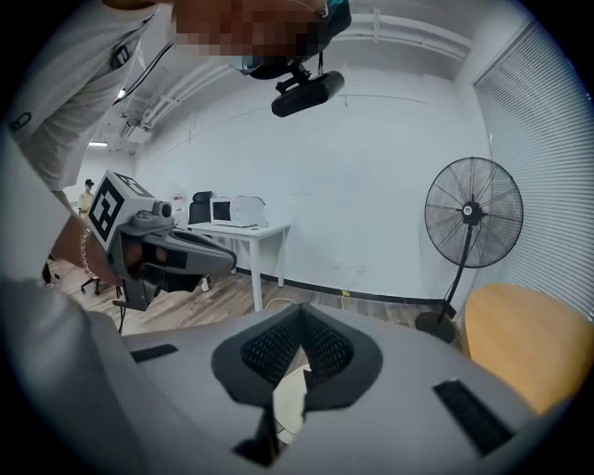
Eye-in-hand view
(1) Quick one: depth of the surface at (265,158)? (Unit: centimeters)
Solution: The camera is 147.7 centimeters from the surface at (265,158).
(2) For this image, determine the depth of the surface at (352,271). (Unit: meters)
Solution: Looks like 1.432 meters.
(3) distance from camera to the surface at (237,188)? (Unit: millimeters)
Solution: Depth: 1689 millimeters.
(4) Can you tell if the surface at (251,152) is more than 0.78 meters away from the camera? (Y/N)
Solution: Y
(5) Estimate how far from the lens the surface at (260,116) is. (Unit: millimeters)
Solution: That's 1383 millimeters.
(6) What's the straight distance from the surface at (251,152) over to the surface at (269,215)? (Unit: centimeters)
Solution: Somewhere around 81.8 centimeters.
